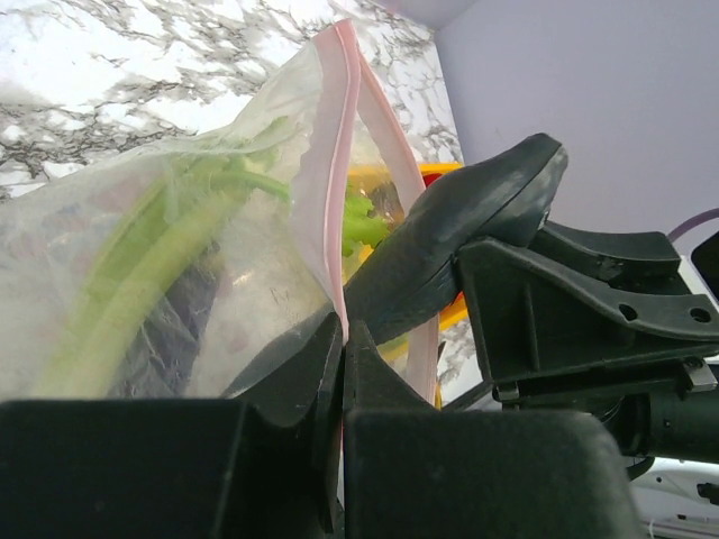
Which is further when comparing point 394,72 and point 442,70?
point 442,70

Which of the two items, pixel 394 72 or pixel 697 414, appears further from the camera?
pixel 394 72

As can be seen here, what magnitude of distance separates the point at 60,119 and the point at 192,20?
207 mm

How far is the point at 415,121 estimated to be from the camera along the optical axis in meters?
0.804

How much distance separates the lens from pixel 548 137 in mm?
162

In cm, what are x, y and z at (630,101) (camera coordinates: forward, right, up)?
(73.2, 45.1, 29.2)

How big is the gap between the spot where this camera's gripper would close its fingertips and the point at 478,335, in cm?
7.1

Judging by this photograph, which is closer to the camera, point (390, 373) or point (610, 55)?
point (390, 373)

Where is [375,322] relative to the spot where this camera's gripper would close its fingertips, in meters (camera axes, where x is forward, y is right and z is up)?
(0.022, 0.012, 0.000)

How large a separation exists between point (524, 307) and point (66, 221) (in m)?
0.341

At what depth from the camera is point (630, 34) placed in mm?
719

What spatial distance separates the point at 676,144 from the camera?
2.292 feet

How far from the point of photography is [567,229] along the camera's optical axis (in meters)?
0.203

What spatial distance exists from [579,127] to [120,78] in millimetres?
729

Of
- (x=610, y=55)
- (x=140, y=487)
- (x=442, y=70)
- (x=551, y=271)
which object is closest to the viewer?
(x=140, y=487)

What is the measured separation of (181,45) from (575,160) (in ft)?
2.203

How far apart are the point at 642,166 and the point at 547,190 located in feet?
2.370

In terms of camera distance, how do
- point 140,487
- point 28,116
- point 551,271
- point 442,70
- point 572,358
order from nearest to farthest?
point 140,487 → point 551,271 → point 572,358 → point 28,116 → point 442,70

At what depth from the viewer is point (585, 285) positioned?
171mm

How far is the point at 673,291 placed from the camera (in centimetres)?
20.0

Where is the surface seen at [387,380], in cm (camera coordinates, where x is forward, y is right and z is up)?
(9.0, 0.5, -2.2)

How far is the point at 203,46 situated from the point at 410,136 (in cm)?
38.8

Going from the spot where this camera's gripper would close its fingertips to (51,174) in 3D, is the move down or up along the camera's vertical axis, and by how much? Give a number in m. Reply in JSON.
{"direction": "up", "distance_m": 0.104}

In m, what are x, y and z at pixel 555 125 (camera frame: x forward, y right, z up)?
(0.815, 0.360, 0.279)

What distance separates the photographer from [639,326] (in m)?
0.170

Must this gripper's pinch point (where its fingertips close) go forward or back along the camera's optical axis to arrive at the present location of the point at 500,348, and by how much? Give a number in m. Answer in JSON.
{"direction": "forward", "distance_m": 0.045}

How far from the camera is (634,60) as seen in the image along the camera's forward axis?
721 mm
